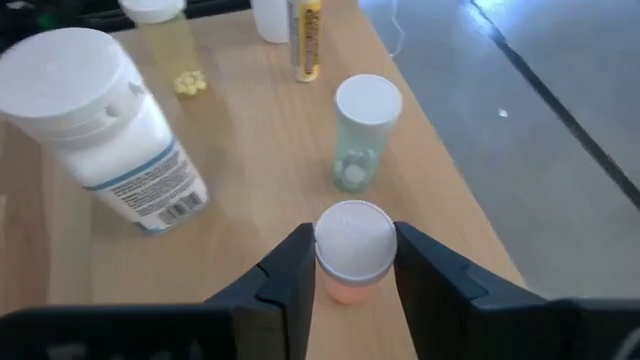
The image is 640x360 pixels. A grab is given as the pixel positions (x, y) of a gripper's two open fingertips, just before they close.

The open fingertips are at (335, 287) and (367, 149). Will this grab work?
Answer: No

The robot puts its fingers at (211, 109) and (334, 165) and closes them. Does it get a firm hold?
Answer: No

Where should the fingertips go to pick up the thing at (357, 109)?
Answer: [[308, 130], [408, 154]]

